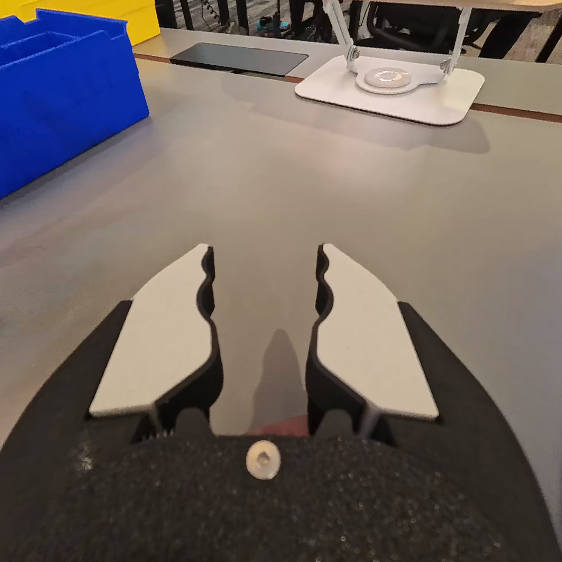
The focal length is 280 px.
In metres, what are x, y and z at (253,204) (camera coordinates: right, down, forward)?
(-0.028, -0.075, 0.266)

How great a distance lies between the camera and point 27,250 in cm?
24.3

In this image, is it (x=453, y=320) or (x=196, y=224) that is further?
(x=196, y=224)

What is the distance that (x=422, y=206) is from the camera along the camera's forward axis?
256mm

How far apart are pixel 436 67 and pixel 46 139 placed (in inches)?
20.79

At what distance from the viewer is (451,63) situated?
1.138 ft

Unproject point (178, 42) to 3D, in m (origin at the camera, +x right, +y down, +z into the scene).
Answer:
(-0.221, -0.516, 0.562)

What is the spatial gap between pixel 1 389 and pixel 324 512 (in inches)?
9.13

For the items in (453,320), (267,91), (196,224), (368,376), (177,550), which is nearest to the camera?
(177,550)

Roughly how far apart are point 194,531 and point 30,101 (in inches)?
15.39

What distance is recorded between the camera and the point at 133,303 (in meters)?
0.088

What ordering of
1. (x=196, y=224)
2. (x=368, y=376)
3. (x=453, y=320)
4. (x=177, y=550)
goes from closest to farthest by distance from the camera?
1. (x=177, y=550)
2. (x=368, y=376)
3. (x=453, y=320)
4. (x=196, y=224)

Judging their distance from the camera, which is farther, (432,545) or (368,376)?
(368,376)

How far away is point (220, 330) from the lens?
0.195 m

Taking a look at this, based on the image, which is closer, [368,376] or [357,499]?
[357,499]

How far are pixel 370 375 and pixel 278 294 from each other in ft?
0.462

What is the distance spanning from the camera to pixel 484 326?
19.1 cm

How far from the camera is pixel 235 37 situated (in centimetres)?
55.6

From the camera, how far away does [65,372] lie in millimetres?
67

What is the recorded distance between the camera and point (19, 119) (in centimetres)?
26.0

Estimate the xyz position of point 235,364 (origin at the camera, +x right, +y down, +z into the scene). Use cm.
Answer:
(-3.1, 5.3, 18.2)

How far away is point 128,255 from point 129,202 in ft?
0.242

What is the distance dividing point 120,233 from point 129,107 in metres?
0.215
